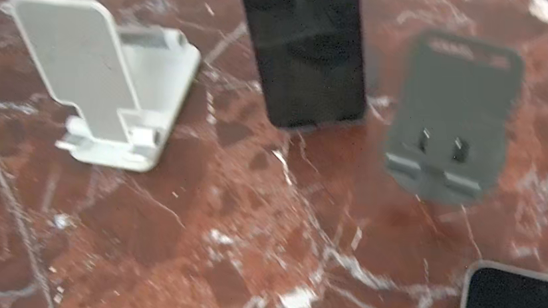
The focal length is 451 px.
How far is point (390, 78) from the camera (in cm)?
34.5
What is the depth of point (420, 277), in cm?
27.5
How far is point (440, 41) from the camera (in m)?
0.228
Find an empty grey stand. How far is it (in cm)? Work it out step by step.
Location: (453, 118)
Edges: (396, 105), (507, 135)
Size in pixels = √((507 − 396)² + (135 − 105)²) = 115 px
Physical size ≈ 6.3 cm
Depth = focal length × physical size ÷ size in pixels = 451 × 6.3 ÷ 115 = 24.7 cm
